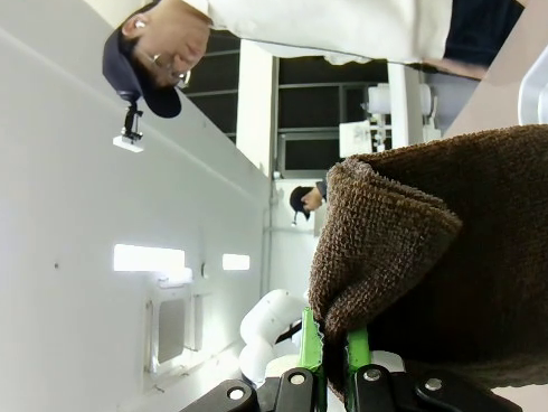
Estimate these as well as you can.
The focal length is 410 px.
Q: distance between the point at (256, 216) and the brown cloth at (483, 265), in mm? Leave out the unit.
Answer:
5821
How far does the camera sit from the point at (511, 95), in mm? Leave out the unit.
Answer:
525
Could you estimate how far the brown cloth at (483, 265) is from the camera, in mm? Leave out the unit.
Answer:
132
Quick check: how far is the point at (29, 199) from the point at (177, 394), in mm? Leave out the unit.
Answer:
2246
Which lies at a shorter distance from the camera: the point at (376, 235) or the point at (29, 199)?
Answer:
point at (376, 235)
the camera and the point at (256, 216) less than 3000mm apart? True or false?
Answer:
False.
